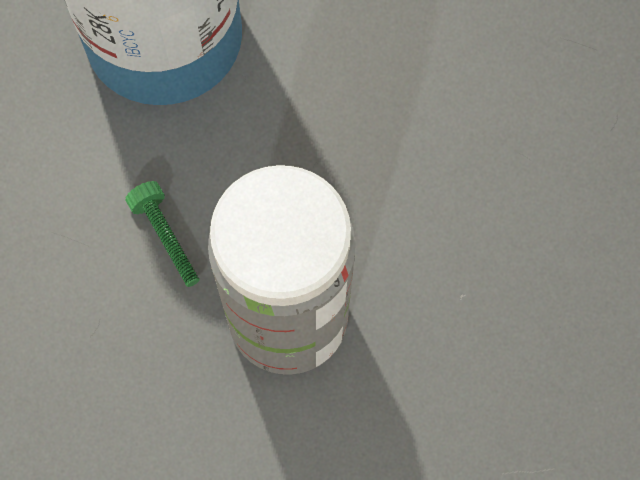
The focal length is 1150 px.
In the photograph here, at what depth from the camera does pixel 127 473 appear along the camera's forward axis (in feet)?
1.846

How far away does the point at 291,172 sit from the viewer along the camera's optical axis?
1.515ft

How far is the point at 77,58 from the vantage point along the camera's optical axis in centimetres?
63.4

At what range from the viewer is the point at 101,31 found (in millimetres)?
556

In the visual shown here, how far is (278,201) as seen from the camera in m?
0.458

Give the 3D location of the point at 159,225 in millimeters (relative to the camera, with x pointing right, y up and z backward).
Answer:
(-83, 7, -590)

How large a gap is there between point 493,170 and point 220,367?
0.179 metres

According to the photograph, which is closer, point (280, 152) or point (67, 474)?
point (67, 474)

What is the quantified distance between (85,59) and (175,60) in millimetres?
78

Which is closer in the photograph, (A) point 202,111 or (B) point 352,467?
(B) point 352,467

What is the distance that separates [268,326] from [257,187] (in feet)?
0.203

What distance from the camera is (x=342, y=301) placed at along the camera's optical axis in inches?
19.51

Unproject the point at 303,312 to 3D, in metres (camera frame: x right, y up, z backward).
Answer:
(-0.007, -0.029, -0.464)

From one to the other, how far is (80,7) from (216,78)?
10.1 centimetres

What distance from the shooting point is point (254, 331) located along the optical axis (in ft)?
1.639

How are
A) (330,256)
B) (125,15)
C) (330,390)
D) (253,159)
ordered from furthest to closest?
(253,159), (330,390), (125,15), (330,256)

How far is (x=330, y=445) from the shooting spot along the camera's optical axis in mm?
567
